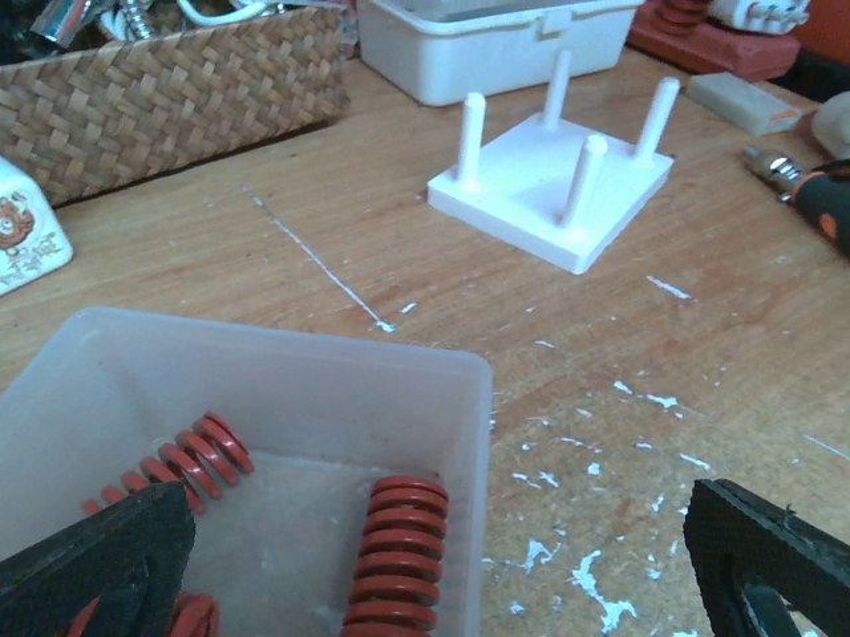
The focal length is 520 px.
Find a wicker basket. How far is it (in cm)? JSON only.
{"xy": [113, 116], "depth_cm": 31.5}
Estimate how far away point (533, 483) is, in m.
0.22
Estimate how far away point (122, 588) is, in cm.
8.2
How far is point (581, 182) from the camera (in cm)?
29.5
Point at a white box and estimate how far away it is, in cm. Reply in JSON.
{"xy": [438, 52], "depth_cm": 42.5}
